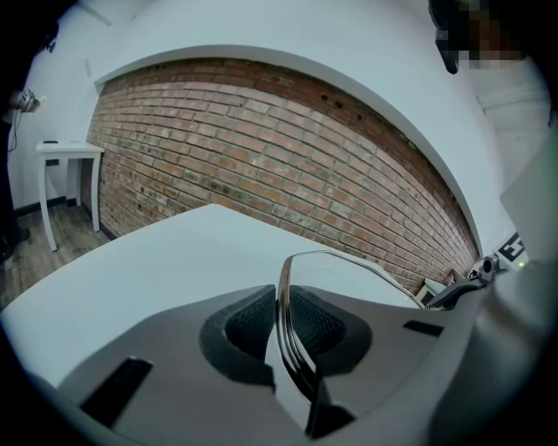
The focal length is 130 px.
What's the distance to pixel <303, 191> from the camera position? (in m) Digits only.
0.573

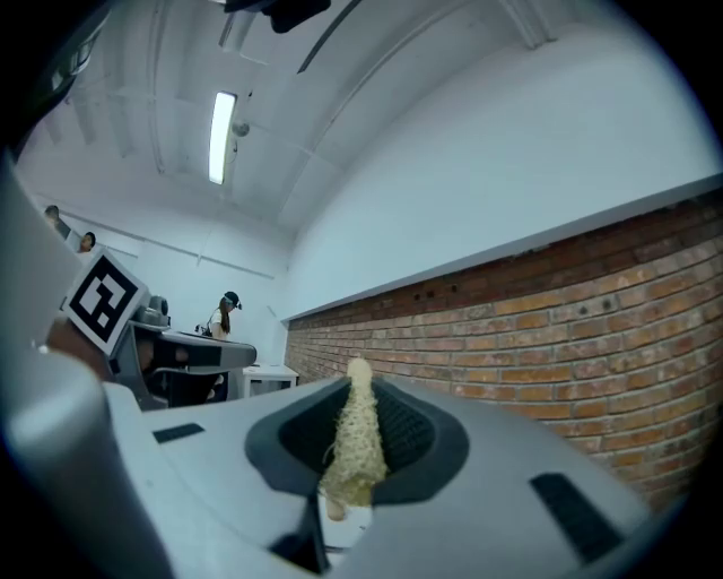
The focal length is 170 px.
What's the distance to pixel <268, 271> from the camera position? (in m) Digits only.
2.651

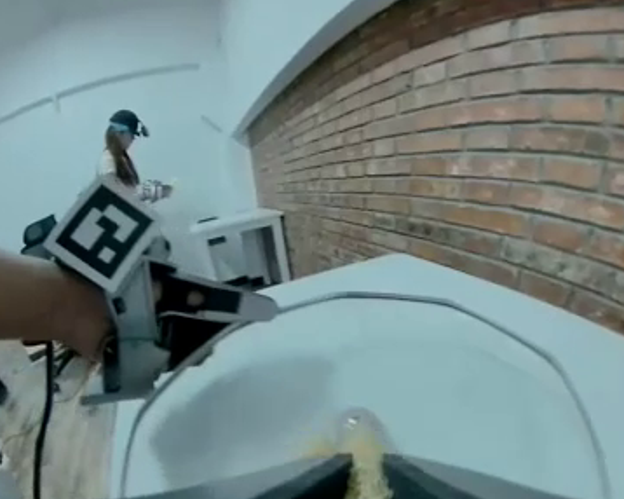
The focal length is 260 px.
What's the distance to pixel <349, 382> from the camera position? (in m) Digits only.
0.243

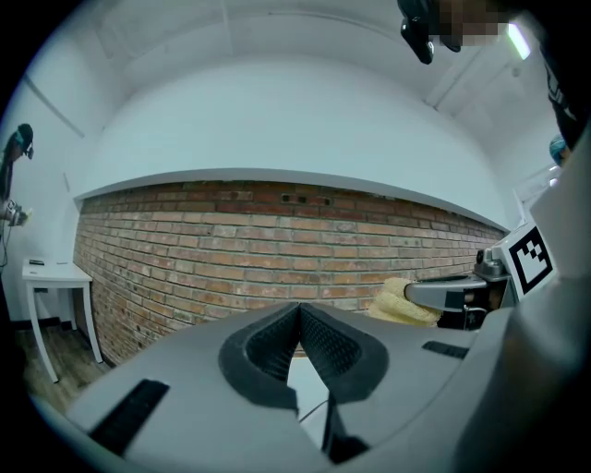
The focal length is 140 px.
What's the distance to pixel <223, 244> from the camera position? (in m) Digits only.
0.563

